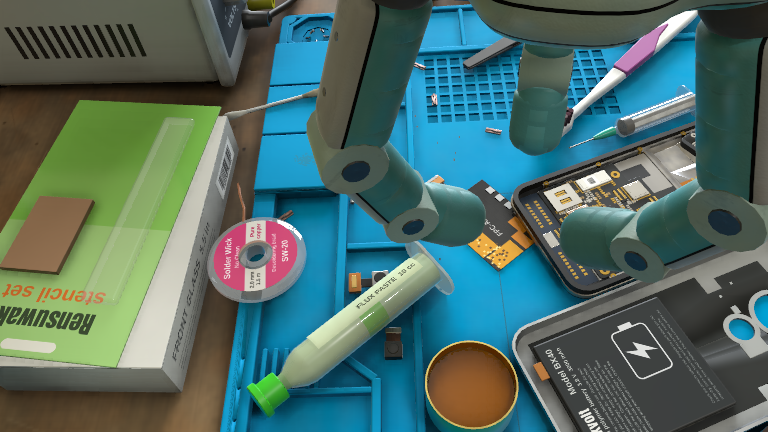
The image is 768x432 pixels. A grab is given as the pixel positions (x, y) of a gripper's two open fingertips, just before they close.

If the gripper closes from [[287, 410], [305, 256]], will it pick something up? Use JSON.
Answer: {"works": false, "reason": "finger_hits_object"}

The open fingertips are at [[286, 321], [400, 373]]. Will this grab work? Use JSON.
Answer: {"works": true}

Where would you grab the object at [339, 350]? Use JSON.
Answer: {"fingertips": [[325, 313], [381, 366]]}

